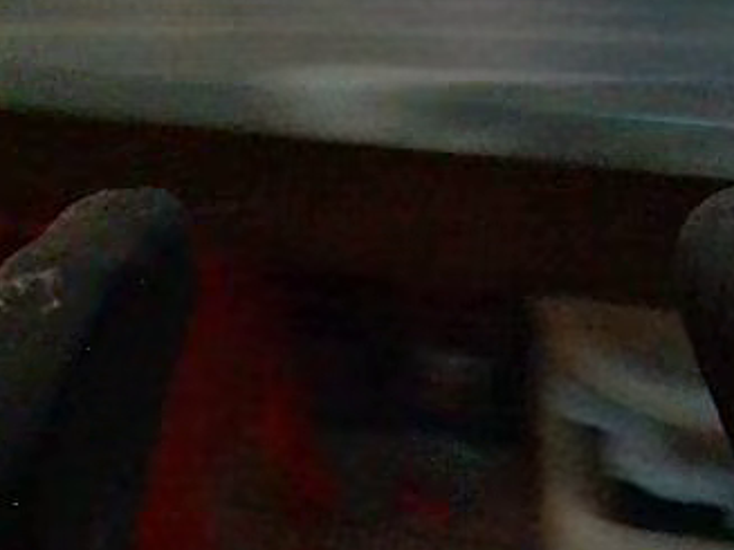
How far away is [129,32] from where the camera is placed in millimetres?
223

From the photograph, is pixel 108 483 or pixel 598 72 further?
pixel 598 72

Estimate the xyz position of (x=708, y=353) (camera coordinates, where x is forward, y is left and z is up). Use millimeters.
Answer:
(95, -36, -8)

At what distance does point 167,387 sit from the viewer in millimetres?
91

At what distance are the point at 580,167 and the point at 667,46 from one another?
0.038 m

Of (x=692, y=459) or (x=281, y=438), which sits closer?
(x=692, y=459)

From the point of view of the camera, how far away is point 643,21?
0.748 ft

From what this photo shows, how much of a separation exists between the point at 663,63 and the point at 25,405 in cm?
18.8

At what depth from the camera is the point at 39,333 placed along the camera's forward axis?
69mm

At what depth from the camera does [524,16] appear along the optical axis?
22.8 centimetres

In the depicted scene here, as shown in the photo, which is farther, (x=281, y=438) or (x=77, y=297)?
(x=281, y=438)

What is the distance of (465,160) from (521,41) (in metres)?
0.033

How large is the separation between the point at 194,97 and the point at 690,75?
12.0 centimetres

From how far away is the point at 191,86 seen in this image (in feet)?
0.716

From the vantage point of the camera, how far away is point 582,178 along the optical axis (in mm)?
222

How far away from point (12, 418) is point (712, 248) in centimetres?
6.7

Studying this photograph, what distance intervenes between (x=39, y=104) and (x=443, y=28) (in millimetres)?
105

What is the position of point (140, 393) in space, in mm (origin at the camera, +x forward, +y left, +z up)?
(83, 20, -10)

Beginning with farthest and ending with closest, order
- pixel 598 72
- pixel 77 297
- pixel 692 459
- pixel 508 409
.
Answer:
1. pixel 508 409
2. pixel 692 459
3. pixel 598 72
4. pixel 77 297

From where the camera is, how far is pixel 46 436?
0.064 meters

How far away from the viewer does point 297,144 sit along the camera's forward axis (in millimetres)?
230

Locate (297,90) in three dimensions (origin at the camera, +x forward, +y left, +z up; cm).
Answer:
(21.5, 1.6, 4.4)

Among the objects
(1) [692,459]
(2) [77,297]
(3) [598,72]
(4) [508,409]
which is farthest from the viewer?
(4) [508,409]
